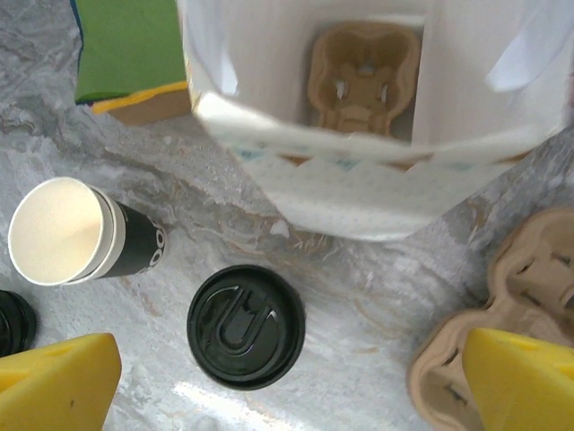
[request] Looking at this photo, is the paper bag seen at (359, 193) farther from the camera than the point at (370, 347)? Answer in JSON.
[reply] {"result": false}
[request] Let me know whether the point at (151, 145) is farther from the camera than 210mm. Answer in JSON.
[reply] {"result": true}
